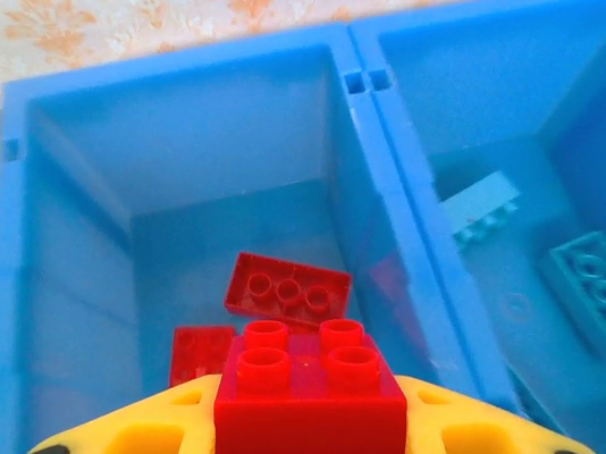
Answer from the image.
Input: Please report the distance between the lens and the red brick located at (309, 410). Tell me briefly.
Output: Approximately 6.4 centimeters.
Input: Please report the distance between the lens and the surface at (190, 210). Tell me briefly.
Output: Approximately 28.5 centimeters.
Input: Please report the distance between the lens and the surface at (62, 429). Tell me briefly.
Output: Approximately 15.8 centimeters.
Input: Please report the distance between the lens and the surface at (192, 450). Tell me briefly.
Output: Approximately 6.3 centimeters.
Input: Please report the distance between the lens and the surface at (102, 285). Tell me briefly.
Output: Approximately 22.2 centimeters.
